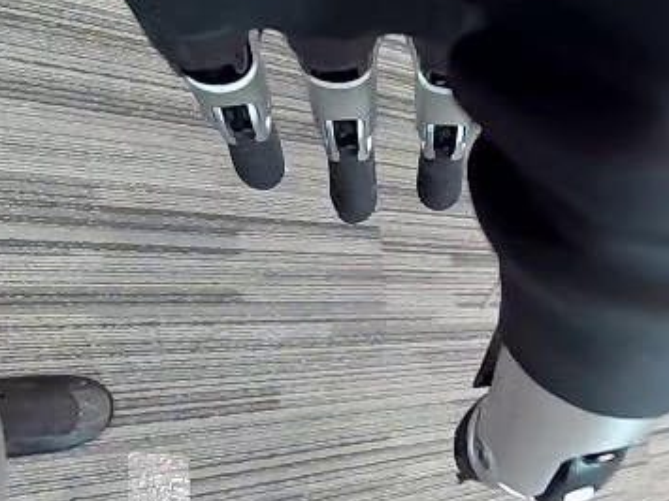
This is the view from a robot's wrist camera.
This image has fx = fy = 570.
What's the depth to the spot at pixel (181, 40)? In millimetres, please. About 120 millimetres.
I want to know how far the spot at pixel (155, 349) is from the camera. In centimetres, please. About 57.1 centimetres.
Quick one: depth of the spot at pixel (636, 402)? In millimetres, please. About 79 millimetres.
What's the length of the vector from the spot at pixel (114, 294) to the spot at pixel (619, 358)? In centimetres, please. About 55.2 centimetres.
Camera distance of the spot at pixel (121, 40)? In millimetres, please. About 620 millimetres.
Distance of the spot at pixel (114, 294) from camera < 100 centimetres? Yes.
